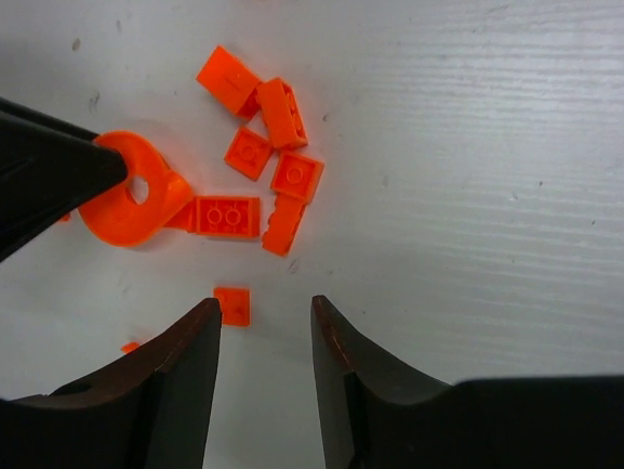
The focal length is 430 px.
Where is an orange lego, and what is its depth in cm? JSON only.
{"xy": [224, 76], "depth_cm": 16.0}
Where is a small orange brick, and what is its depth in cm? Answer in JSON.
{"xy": [236, 307], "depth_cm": 18.6}
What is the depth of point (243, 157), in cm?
17.3
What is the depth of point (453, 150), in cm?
15.3
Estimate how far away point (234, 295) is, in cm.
18.6
